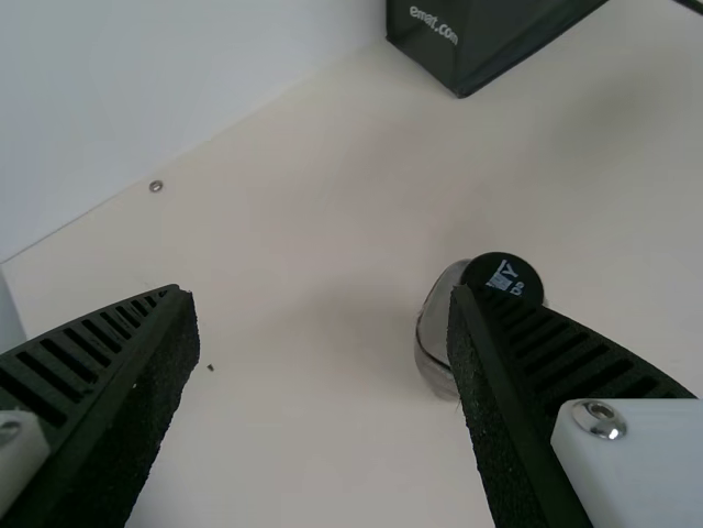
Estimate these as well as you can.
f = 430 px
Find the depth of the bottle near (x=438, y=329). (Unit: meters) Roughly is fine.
Approximately 0.23 meters.

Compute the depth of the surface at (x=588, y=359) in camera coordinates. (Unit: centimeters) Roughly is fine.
Approximately 9 centimeters.

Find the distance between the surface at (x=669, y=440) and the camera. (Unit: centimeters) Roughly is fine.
Approximately 6 centimeters.

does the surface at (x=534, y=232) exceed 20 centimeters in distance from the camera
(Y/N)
Y.

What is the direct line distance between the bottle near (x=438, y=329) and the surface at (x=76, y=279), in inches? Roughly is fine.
Approximately 14 inches.

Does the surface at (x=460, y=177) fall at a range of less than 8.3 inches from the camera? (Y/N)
N.

